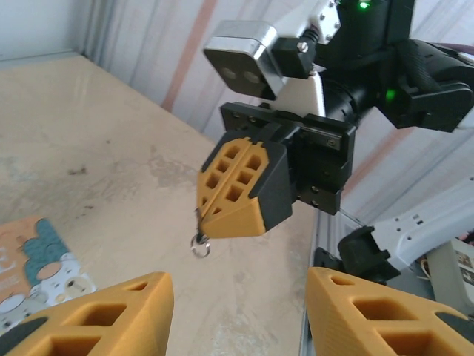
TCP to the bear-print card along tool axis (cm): 13
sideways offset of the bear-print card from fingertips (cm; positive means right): -18
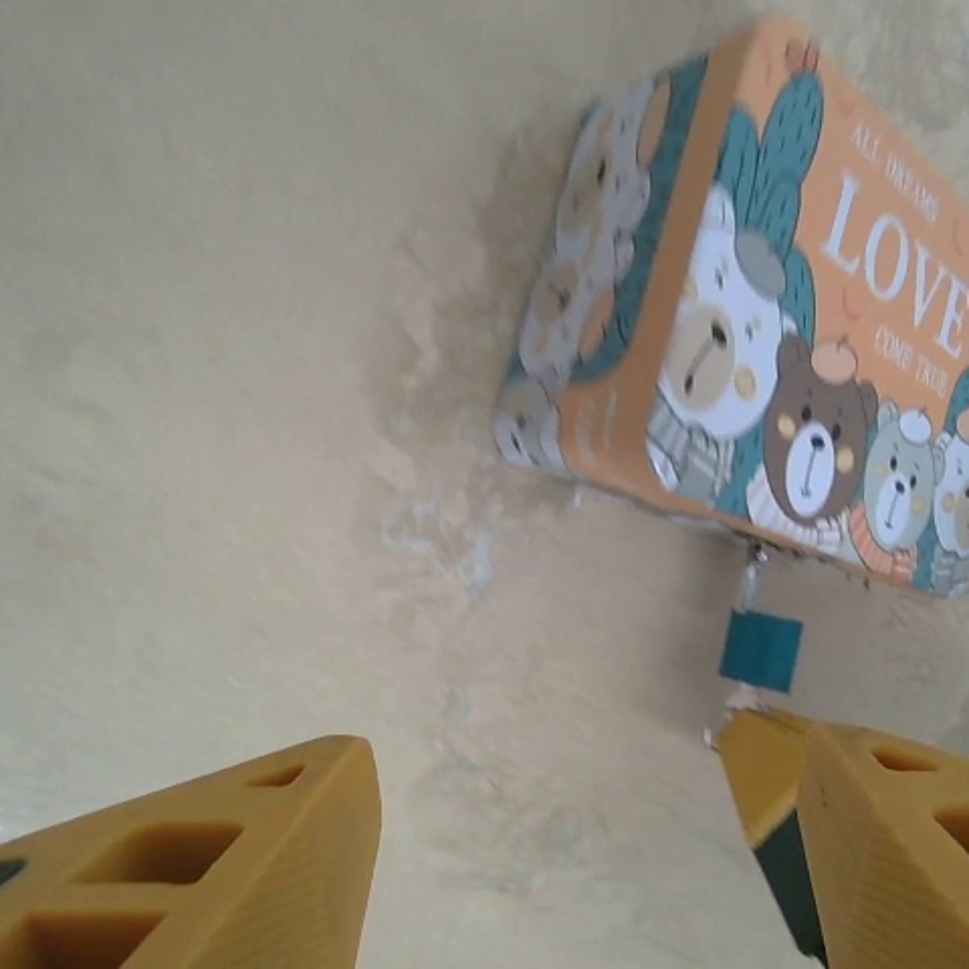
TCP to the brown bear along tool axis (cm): 14
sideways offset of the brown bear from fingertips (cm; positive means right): 7
